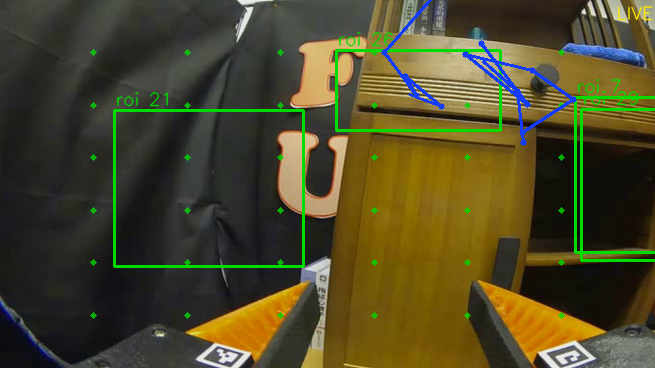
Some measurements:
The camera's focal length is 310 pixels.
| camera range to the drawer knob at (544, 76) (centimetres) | 32 |
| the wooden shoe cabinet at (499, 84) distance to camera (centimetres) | 38 |
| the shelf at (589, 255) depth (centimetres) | 34 |
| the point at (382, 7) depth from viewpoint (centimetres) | 48 |
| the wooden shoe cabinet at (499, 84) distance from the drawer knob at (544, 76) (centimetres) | 7 |
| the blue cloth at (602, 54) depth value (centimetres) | 33 |
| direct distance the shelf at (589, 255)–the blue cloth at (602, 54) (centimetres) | 41 |
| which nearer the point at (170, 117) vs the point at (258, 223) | point at (170, 117) |
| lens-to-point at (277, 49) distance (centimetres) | 110 |
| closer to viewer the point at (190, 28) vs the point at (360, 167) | point at (360, 167) |
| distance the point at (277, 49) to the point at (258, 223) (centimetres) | 77 |
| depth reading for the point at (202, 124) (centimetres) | 104 |
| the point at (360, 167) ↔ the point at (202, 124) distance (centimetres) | 82 |
